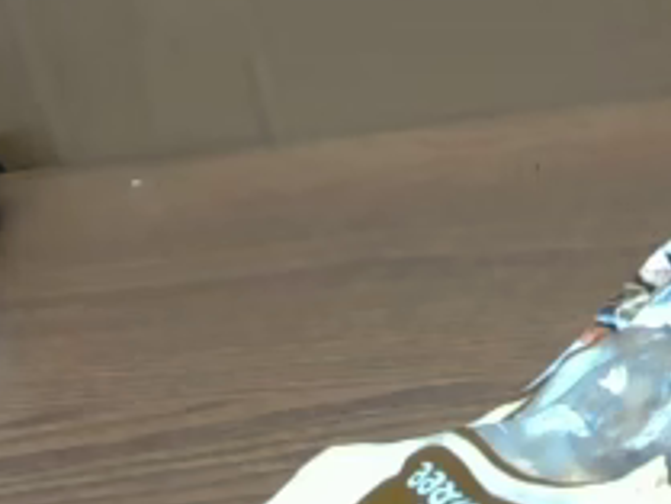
Find the depth of pixel (351, 239). (Unit: cm) -> 53.2 cm
Please tell me the depth of pixel (97, 325) as seen from the camera. (Unit: cm) -> 50.9 cm
which one is more distant pixel (393, 1) or pixel (300, 396) -> pixel (393, 1)
If I'm looking through this camera, how far away is pixel (547, 434) in cm? -> 34.9 cm
distance from camera to pixel (65, 284) in cm? -> 55.2 cm
Find the distance between pixel (287, 277) and the camera. (Unit: cm) -> 51.2 cm
Quick check: how far is pixel (65, 284) from pixel (300, 396) in cm? -> 18.1 cm
